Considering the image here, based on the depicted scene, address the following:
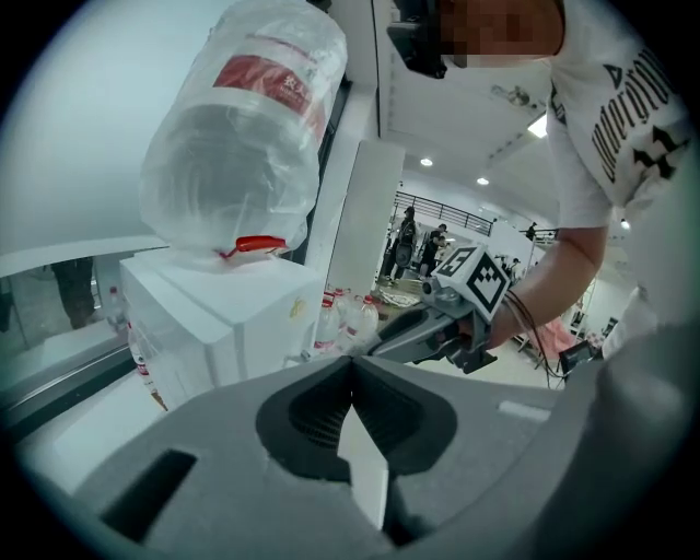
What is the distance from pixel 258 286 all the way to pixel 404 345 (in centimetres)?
19.2

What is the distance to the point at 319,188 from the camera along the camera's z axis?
1389mm

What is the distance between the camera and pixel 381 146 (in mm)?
1254

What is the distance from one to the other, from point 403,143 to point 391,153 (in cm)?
163.6

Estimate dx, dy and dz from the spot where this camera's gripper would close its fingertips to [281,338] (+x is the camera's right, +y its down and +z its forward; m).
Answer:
(-0.102, 0.032, 0.103)

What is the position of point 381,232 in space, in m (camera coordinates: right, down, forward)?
(0.275, -0.390, 1.397)

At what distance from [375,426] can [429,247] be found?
486.4cm

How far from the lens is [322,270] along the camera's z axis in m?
1.529

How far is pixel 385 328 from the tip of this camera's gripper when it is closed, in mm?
118

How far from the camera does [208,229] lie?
0.518 feet

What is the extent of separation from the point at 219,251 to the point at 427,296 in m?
0.300

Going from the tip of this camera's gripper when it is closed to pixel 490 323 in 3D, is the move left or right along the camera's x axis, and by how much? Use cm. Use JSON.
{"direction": "right", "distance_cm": 15.2}

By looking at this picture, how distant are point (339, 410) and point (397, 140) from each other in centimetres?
332.9

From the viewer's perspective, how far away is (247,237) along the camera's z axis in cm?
19.4

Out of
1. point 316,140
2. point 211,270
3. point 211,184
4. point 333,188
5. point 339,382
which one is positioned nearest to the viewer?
point 339,382

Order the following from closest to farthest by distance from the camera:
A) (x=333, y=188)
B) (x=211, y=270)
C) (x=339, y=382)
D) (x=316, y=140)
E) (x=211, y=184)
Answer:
(x=339, y=382) < (x=211, y=184) < (x=211, y=270) < (x=316, y=140) < (x=333, y=188)

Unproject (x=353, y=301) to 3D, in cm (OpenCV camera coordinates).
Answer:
(3.5, 20.5, 137.5)

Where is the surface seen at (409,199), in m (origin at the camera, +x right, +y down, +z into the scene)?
(2.515, -3.254, 6.338)

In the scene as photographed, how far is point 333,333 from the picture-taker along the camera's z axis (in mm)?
1159

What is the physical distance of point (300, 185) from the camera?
8.93 inches

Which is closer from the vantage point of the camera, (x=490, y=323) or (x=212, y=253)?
(x=490, y=323)

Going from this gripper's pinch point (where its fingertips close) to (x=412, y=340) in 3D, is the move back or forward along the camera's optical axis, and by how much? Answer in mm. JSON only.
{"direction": "forward", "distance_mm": 61}

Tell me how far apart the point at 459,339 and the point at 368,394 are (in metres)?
0.169

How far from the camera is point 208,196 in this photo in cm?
13.8

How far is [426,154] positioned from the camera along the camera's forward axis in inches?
91.69

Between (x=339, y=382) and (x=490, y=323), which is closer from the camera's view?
(x=339, y=382)

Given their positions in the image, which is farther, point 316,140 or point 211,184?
point 316,140
